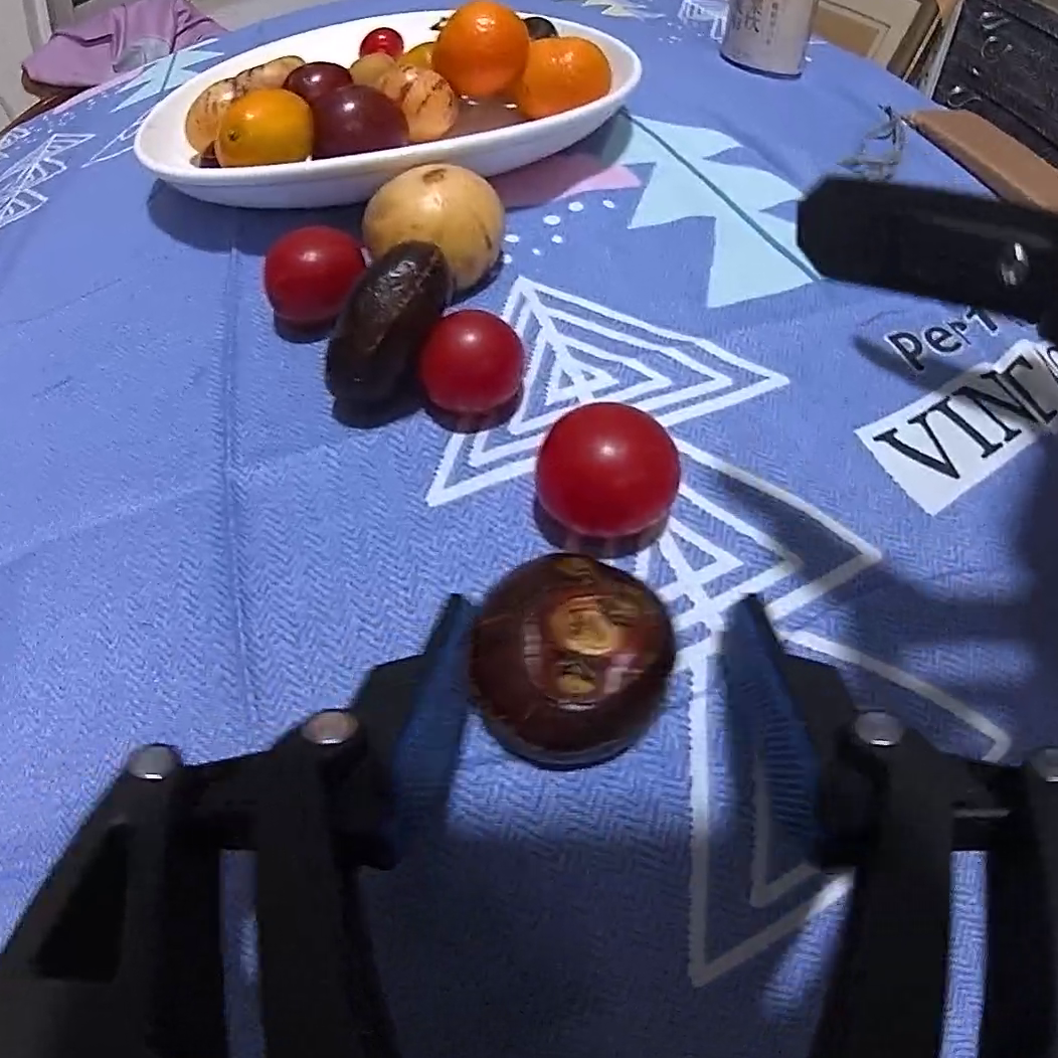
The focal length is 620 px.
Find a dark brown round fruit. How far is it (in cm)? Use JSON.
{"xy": [572, 661], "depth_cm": 10.3}
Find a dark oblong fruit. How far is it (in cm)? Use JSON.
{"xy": [388, 319], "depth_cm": 13.9}
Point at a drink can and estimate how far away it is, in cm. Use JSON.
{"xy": [770, 17], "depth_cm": 34.9}
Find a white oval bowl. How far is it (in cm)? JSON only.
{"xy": [230, 183], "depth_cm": 17.3}
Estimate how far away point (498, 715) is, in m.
0.103
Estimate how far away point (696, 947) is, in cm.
8.6
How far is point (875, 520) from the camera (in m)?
0.151
